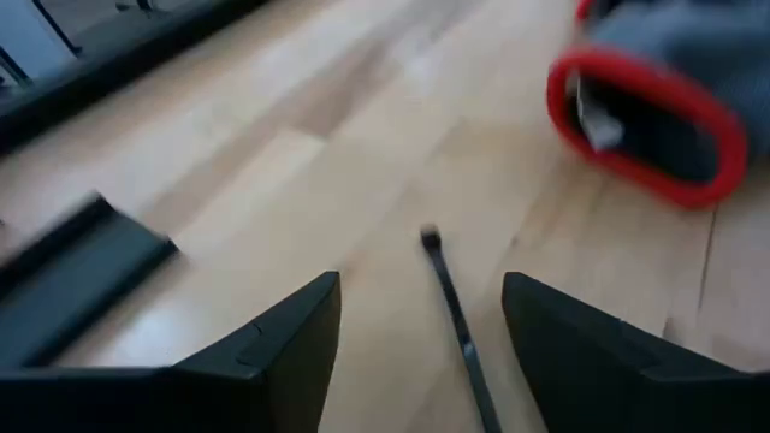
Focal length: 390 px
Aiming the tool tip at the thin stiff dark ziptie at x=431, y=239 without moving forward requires 0.5 centimeters right and 0.0 centimeters up.
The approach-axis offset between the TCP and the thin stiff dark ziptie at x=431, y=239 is 3.5 centimeters.
